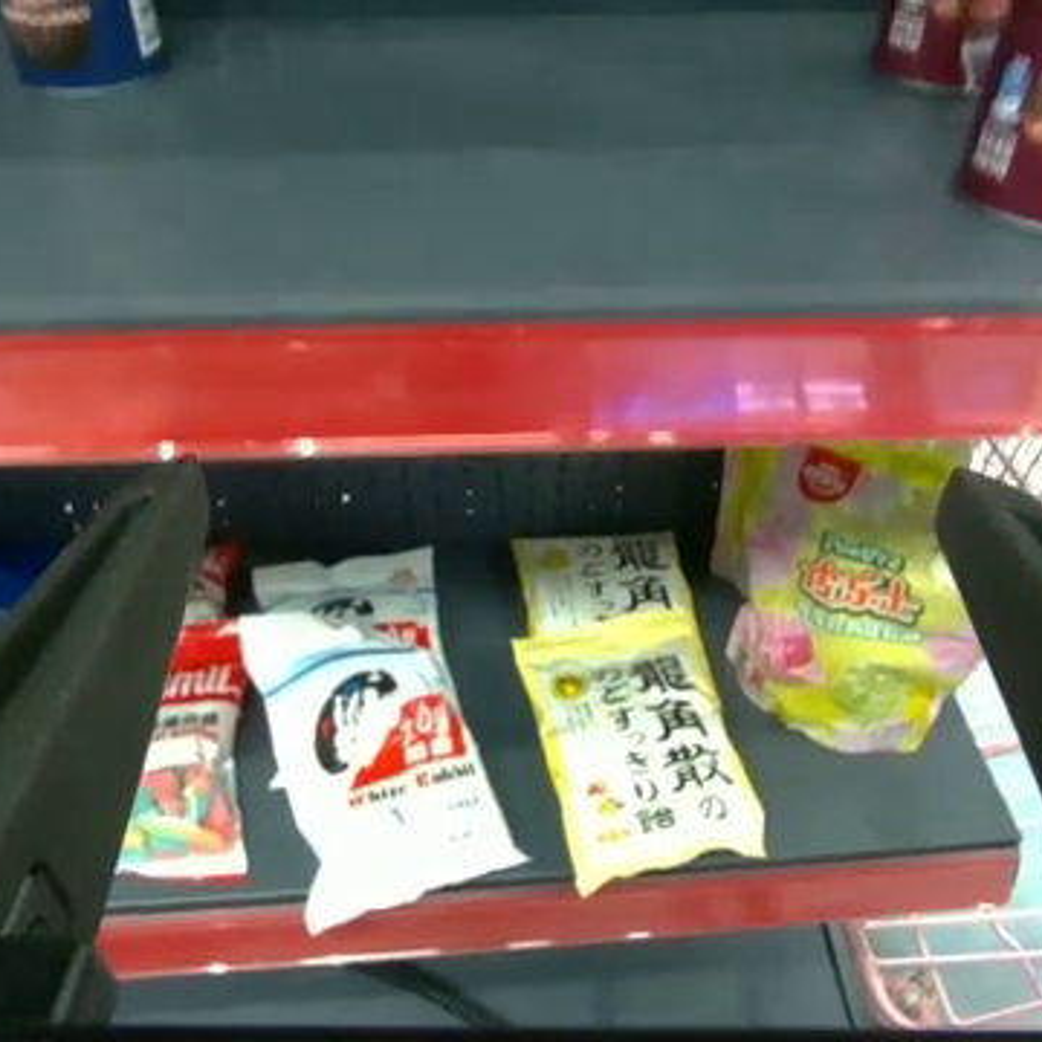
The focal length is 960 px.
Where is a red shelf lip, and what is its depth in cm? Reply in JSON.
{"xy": [68, 395], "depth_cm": 29.0}
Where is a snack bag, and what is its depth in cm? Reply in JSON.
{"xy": [397, 811], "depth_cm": 57.5}
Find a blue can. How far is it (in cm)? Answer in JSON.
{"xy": [82, 41], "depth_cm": 40.4}
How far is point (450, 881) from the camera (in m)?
0.568
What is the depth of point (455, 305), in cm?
29.4
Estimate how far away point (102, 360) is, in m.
0.287
